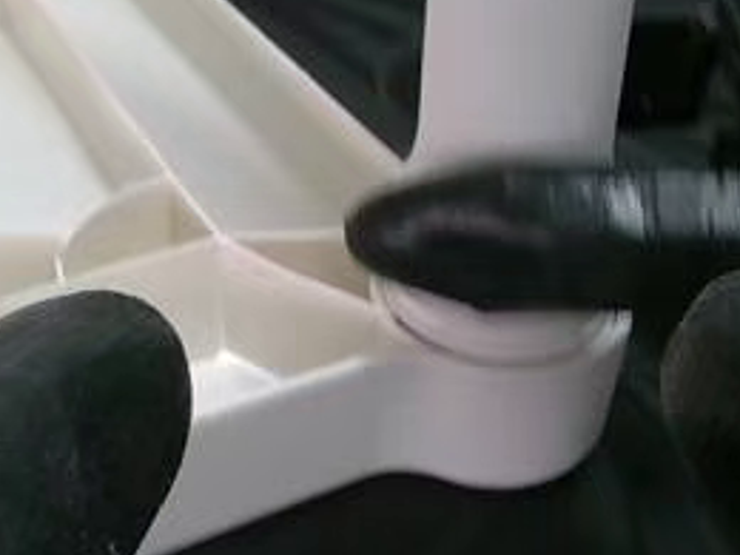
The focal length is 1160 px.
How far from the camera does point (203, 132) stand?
34.7cm

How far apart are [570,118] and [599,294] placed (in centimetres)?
3.4

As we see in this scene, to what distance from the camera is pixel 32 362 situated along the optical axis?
79 mm

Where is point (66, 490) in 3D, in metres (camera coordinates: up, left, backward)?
(-0.013, 0.019, -0.072)

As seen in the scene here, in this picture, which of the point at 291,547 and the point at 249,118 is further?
the point at 249,118

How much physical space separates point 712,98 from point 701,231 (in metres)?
0.040

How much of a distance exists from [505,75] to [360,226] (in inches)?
1.60

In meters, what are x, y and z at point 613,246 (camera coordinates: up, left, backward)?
(0.006, -0.045, -0.213)

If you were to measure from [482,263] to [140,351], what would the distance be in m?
0.134

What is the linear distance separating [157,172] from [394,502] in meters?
0.104

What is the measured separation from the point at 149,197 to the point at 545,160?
0.340 feet

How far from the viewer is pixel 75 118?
35.1 centimetres

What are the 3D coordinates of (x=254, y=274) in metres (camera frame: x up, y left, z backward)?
(0.001, 0.026, -0.259)

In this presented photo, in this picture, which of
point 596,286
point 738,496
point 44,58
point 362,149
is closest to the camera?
point 738,496

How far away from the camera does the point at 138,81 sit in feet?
1.235

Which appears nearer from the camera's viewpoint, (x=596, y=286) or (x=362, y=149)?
(x=596, y=286)

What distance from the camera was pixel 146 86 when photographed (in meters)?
0.373

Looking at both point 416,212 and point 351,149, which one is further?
point 351,149

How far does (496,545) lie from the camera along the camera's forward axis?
0.814ft

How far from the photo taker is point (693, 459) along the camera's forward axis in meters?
0.098

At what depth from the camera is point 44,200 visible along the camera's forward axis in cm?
32.1

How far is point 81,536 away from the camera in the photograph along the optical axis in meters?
0.074

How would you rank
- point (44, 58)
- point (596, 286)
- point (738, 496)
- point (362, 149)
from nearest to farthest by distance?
point (738, 496)
point (596, 286)
point (362, 149)
point (44, 58)
